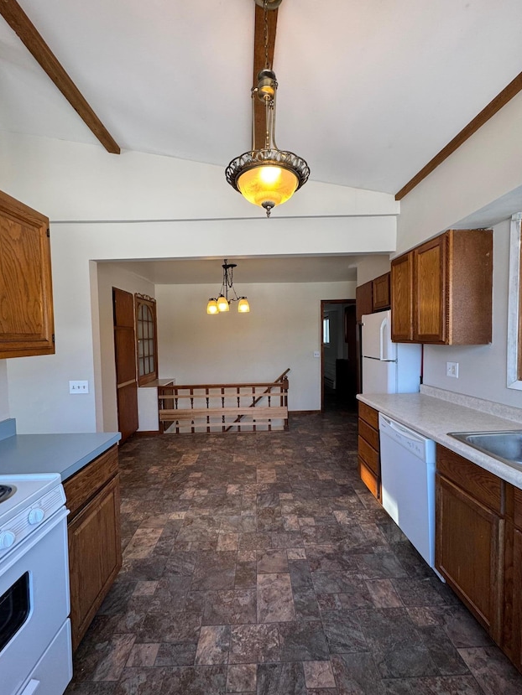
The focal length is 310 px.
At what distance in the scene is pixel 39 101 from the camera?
6.98 ft

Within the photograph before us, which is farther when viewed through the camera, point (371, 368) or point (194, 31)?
point (371, 368)

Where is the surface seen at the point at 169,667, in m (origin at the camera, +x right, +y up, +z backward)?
(-0.40, -1.39, -1.31)

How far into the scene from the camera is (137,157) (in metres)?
2.68

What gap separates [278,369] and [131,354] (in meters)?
2.61

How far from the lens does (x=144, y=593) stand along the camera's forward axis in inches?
67.6

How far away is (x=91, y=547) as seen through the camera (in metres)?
1.45

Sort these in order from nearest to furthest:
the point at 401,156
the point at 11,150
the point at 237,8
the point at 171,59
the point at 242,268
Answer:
1. the point at 237,8
2. the point at 171,59
3. the point at 401,156
4. the point at 11,150
5. the point at 242,268

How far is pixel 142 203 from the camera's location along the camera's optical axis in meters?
2.70

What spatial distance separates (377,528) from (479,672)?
38.8 inches

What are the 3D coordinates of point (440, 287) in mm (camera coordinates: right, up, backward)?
(1252, 414, -2152)

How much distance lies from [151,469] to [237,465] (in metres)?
0.95

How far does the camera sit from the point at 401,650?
1368 millimetres

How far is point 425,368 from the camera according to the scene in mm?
2864

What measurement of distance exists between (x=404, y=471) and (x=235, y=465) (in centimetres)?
199

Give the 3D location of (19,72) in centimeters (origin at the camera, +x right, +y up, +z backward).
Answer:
(-145, 165, -186)

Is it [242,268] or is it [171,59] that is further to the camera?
[242,268]

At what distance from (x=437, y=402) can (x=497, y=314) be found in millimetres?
809

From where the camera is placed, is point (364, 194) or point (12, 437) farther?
point (364, 194)

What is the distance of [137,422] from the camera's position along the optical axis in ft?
15.1

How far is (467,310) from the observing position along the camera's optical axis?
2.08 m

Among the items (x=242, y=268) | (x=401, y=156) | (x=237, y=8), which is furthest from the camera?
(x=242, y=268)

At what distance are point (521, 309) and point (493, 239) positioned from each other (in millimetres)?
526
